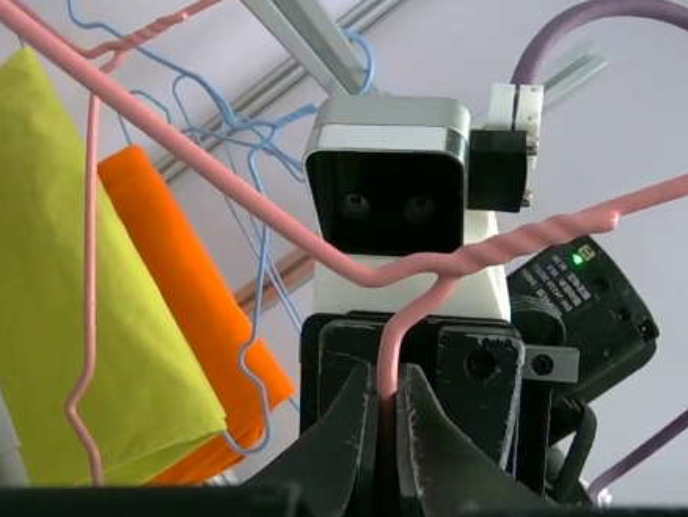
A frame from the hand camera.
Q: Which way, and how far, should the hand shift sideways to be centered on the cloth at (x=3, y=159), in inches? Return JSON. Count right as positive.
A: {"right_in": -10.5}
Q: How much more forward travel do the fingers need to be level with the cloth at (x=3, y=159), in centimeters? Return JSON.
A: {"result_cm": 26.3}
